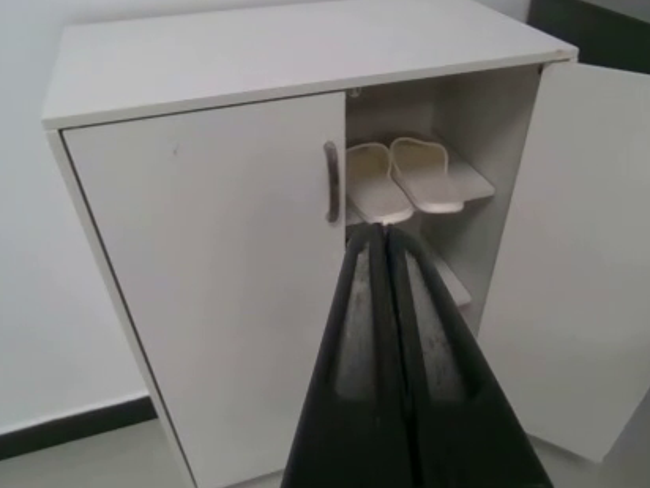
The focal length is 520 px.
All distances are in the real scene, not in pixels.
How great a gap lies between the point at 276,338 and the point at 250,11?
405mm

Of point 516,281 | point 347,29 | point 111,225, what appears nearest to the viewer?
point 111,225

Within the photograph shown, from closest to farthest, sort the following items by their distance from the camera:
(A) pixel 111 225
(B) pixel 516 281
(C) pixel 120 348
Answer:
(A) pixel 111 225, (B) pixel 516 281, (C) pixel 120 348

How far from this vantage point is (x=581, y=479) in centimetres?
98.5

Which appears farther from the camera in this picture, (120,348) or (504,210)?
(120,348)

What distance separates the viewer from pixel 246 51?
53.1cm

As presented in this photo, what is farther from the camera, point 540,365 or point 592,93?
point 540,365

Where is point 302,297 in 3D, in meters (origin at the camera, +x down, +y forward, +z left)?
(0.064, 0.617, 0.027)

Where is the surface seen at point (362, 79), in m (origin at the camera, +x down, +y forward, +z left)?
(-0.148, 0.473, -0.034)

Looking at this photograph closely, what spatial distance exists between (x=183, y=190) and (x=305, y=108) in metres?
0.133

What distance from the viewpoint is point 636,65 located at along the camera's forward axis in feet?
2.067

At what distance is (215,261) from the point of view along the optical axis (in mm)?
542

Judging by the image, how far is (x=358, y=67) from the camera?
0.488 m

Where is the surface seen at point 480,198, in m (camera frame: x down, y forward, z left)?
(-0.063, 0.710, -0.214)

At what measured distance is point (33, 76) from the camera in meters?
0.652

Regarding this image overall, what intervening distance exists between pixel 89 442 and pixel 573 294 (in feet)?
3.062

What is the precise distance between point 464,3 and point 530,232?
0.309 meters

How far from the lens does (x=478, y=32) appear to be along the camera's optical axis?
57.2 cm

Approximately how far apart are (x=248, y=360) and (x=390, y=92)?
45.5 cm

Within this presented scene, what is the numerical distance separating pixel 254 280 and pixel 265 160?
14.6cm

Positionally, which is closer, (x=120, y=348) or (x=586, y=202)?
(x=586, y=202)

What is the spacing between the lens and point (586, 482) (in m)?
0.980

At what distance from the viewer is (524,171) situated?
61.7 centimetres
